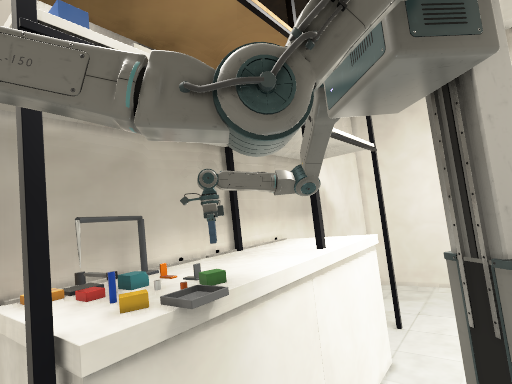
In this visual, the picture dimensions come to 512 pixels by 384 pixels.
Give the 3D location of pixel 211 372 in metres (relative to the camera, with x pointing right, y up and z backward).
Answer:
(-0.122, -0.493, -0.825)

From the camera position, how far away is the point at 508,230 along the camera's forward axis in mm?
539

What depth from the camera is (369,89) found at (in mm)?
581

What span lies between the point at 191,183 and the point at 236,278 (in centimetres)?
88.2

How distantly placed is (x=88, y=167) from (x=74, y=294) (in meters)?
0.56

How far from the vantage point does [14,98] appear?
11.47 inches

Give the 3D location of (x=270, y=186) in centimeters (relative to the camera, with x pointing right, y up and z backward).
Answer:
(5.2, 2.0, -108.5)

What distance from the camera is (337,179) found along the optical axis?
3525 mm

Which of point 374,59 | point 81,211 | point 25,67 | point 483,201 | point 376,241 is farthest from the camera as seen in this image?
point 376,241

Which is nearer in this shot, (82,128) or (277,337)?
(277,337)

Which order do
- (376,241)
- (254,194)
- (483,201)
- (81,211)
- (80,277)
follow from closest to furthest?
(483,201), (80,277), (81,211), (376,241), (254,194)

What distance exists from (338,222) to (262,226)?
1.41 meters

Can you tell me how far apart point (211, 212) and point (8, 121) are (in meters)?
0.87

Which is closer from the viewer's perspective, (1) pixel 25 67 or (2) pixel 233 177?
(1) pixel 25 67

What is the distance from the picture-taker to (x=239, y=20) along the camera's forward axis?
4.996 feet

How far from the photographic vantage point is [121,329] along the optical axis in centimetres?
63.6

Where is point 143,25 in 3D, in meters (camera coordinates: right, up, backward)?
(-0.551, 0.816, -1.480)

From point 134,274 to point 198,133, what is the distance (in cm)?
92.2

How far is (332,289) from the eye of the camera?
1459 mm

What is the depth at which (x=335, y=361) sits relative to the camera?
1.38 meters

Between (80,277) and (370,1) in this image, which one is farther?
(80,277)

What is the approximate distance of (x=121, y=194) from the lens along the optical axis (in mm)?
1447

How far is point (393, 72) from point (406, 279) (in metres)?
3.83
